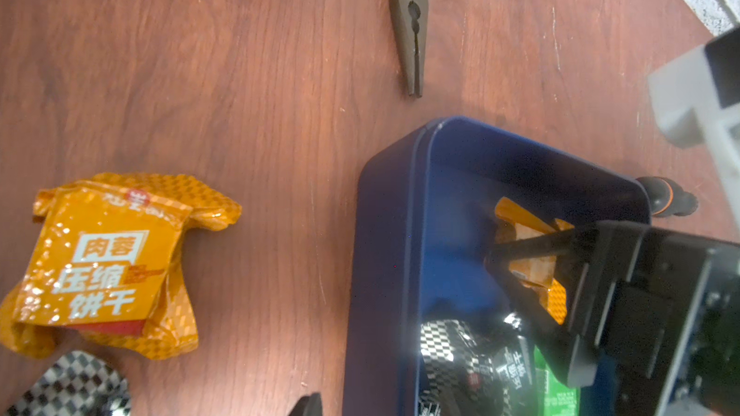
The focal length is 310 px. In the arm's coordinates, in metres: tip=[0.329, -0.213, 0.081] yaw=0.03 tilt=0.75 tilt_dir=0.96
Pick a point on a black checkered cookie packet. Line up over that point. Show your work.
Black checkered cookie packet: at (78, 398)
Going straight down, the gripper lands at: (317, 348)
Error right in the picture ≈ -0.085 m
Error up in the picture ≈ -0.001 m
Picture right, in the arm's axes = (cos(yaw), sin(yaw)) = (cos(0.03), sin(0.03)) = (1.000, 0.030)
Picture up, in the arm's axes = (-sin(yaw), cos(yaw)) = (-0.030, 1.000)
Move = error right × picture right + error up × picture up = -0.085 × (1.000, 0.030) + (-0.001) × (-0.030, 1.000) = (-0.085, -0.004) m
New position = tip + move = (0.329, -0.213) + (-0.085, -0.004) = (0.244, -0.217) m
Distance to move = √((-0.085)² + (-0.004)²) = 0.085 m
Lined up already (within 0.02 m)? 0.085 ≥ 0.02, so no
